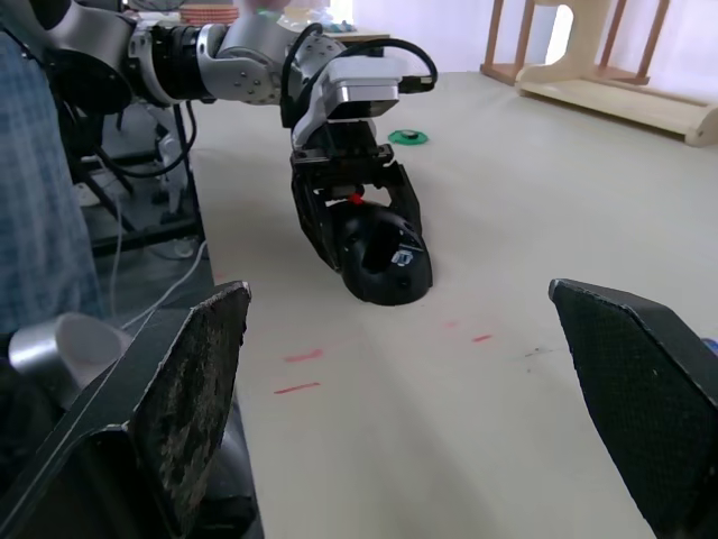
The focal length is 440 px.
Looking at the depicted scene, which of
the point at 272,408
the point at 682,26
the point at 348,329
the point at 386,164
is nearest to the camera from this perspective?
the point at 272,408

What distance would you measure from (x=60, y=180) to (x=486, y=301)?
2.633 ft

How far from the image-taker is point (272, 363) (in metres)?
0.236

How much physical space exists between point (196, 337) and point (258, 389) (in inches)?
6.24

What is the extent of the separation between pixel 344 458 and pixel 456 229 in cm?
22.0

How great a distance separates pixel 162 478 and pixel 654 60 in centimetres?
107.0

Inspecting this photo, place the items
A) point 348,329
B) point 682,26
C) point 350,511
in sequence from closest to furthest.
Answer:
1. point 350,511
2. point 348,329
3. point 682,26

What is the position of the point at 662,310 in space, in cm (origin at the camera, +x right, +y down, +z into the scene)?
(5.3, 0.8, 7.4)

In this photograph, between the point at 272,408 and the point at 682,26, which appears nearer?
the point at 272,408

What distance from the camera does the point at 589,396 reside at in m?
0.088

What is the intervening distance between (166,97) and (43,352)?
0.248 metres

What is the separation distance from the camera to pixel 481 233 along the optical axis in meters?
0.354

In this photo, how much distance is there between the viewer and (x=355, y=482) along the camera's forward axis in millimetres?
180

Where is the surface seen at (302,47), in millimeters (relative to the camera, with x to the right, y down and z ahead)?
(-41, -169, 341)

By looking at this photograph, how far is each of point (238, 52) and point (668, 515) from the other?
0.371 meters

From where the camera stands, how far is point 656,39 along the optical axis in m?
0.814

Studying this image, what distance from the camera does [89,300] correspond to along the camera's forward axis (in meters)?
0.857

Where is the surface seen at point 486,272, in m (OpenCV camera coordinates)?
(0.092, 0.006, 0.308)

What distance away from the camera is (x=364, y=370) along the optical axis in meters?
0.232

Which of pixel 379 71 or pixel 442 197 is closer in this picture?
pixel 379 71

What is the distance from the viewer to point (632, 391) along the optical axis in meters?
0.074

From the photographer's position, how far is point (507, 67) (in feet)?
2.905

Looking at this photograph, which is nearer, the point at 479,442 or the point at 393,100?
the point at 479,442
